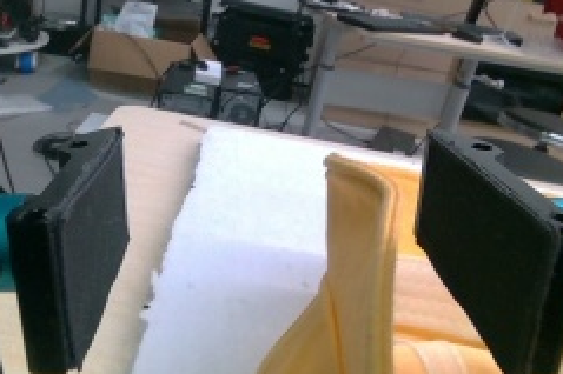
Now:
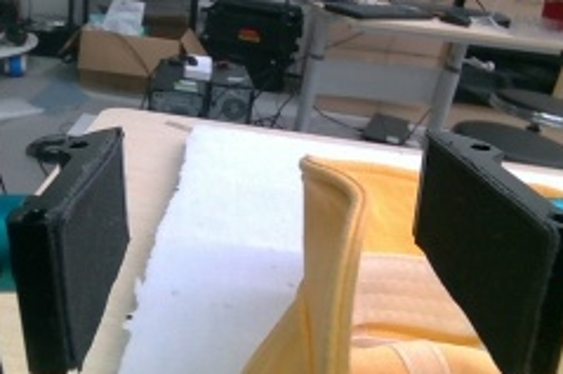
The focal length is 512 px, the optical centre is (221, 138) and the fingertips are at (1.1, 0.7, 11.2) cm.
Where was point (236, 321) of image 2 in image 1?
[252, 316]
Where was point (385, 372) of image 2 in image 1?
[403, 371]
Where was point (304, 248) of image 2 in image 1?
[328, 243]
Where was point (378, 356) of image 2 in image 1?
[397, 355]
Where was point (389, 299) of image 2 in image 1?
[405, 301]
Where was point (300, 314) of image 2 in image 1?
[324, 308]
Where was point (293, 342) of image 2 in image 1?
[317, 333]
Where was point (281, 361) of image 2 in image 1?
[304, 351]
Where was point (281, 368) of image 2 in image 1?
[304, 358]
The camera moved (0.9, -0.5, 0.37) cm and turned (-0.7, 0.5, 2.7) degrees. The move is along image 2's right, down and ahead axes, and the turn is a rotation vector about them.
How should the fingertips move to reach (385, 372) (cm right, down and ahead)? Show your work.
In image 1: (403, 371)
Lens distortion: small
Without the rotation = (403, 371) rotated by (0.7, -0.5, -2.7) degrees = (408, 354)
Disparity in x = 408 - 385 = 23 px
Pixels from centre = 408 - 221 = 187 px
Depth = (focal length × move right - pixels from centre × move ahead) / disparity = (512 × 0.9 - 187 × 0.37) / 23 = (460.8 - 69.19) / 23 = 391.61 / 23 = 17.0 cm
Right of the camera = (x - centre x) × depth / focal length = (385 - 221) × 17.0 / 512 = 5.4 cm
Down from the camera = (y - centre y) × depth / focal length = (372 - 138) × 17.0 / 512 = 7.8 cm
From the fingertips = (right, down, depth) - fingertips = (5.4, 7.8, 17.0) - (1.1, 0.7, 11.2) = (4.3, 7.1, 5.8) cm
Would the fingertips close on that exact spot? no
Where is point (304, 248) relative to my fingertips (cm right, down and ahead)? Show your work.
In image 1: (328, 243)
Lens distortion: small
Without the rotation = (328, 243) rotated by (0.7, -0.5, -2.7) degrees = (328, 231)
Disparity in x = 328 - 304 = 24 px
Pixels from centre = 328 - 221 = 107 px
Depth = (focal length × move right - pixels from centre × move ahead) / disparity = (512 × 0.9 - 107 × 0.37) / 24 = (460.8 - 39.59) / 24 = 421.21 / 24 = 17.6 cm
Right of the camera = (x - centre x) × depth / focal length = (304 - 221) × 17.6 / 512 = 2.9 cm
Down from the camera = (y - centre y) × depth / focal length = (248 - 138) × 17.6 / 512 = 3.8 cm
From the fingertips = (right, down, depth) - fingertips = (2.9, 3.8, 17.6) - (1.1, 0.7, 11.2) = (1.8, 3.1, 6.4) cm
Would the fingertips close on that exact spot? no
